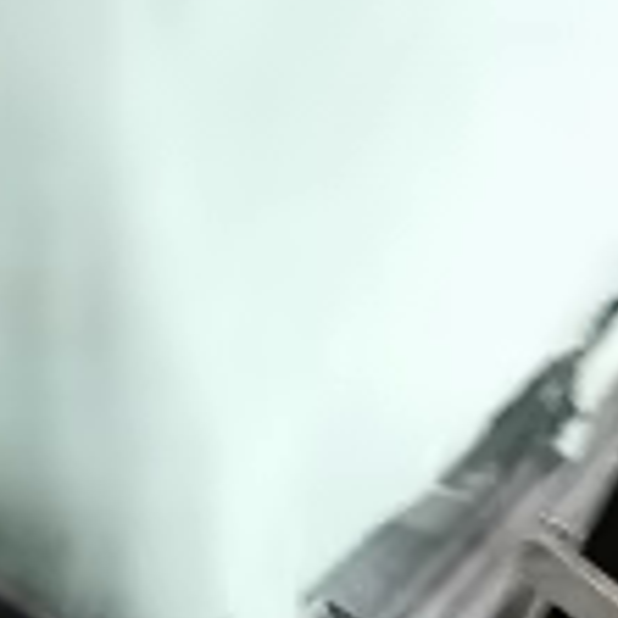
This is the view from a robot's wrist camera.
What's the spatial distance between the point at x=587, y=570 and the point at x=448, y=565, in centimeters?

roughly 8.4 centimeters

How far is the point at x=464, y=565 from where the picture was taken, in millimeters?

roughly 476 millimeters

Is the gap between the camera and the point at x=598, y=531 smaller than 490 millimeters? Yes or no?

no

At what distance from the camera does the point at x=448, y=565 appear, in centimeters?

roughly 46.4 centimeters

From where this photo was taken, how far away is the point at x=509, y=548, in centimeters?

roughly 50.8 centimeters

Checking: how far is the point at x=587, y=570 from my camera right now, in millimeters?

roughly 523 millimeters

